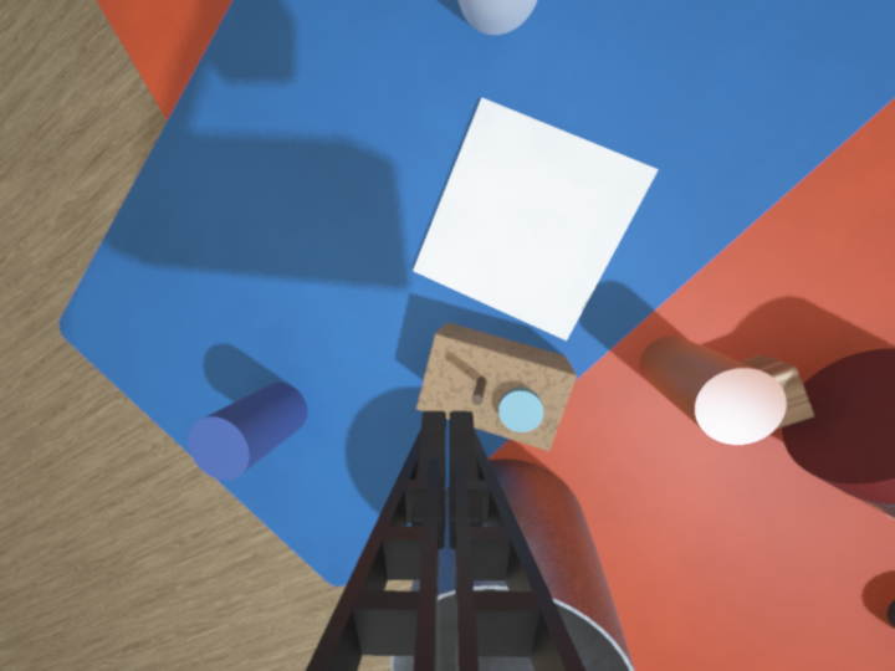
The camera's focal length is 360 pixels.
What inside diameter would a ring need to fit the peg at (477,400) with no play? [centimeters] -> 0.5 centimetres.
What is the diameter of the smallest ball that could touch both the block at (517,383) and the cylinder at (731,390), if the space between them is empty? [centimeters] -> 3.9 centimetres.
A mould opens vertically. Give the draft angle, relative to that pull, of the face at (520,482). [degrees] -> 2°.
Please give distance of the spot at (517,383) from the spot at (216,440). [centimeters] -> 15.5 centimetres.
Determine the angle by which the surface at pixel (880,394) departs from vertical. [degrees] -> 0°.
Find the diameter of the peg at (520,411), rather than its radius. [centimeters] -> 2.0 centimetres.
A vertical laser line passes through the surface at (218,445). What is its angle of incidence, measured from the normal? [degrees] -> 0°.
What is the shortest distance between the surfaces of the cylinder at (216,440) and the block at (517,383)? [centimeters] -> 8.5 centimetres.
